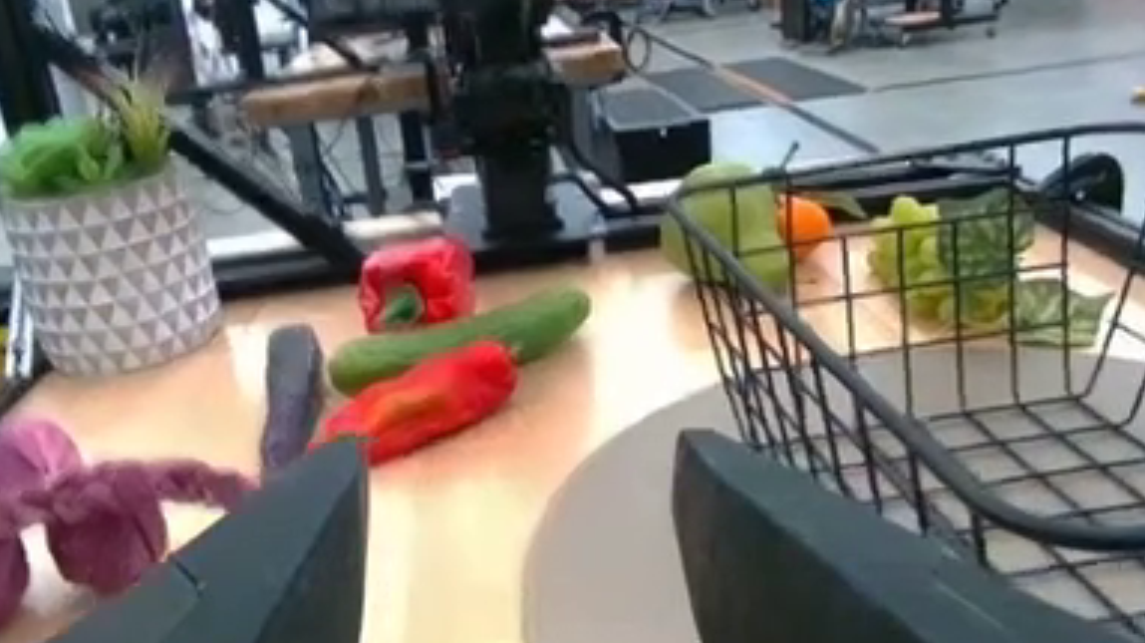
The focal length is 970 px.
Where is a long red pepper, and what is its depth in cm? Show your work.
Pixel: (423, 405)
Endpoints: (401, 375), (432, 439)
Size in pixels = √((432 − 401)² + (439 − 375)²) = 71 px
Real size ≈ 3.7 cm
Depth = focal length × real size ÷ size in pixels = 970 × 3.7 ÷ 71 = 50.5 cm
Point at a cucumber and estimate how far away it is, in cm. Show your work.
Pixel: (533, 324)
Endpoints: (330, 378), (588, 314)
Size in pixels = √((588 − 330)² + (378 − 314)²) = 266 px
Real size ≈ 15.8 cm
Depth = focal length × real size ÷ size in pixels = 970 × 15.8 ÷ 266 = 57.6 cm
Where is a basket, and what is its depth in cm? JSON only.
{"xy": [1098, 396], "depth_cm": 44.2}
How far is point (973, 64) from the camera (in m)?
4.58
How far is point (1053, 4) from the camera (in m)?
5.58
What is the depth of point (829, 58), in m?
5.08
